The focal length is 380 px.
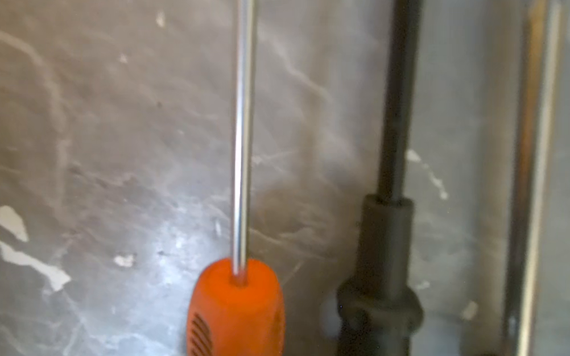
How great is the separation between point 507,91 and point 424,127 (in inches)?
0.55

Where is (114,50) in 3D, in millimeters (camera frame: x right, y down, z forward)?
(-34, -24, 72)

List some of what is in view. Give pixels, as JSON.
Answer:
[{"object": "orange screwdriver", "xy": [234, 344]}]

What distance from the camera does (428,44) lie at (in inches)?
2.86

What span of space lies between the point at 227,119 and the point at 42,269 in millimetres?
61

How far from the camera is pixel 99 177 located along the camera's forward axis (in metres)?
0.08

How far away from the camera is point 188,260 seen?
87mm

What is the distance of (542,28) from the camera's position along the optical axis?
0.233 feet

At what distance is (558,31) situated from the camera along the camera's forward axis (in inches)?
2.83

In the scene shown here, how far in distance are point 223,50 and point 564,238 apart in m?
0.07

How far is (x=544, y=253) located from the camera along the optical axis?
0.09 meters

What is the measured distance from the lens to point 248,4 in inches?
2.75

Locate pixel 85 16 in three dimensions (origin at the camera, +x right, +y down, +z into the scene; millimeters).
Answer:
(-39, -30, 70)

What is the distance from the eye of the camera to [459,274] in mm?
87
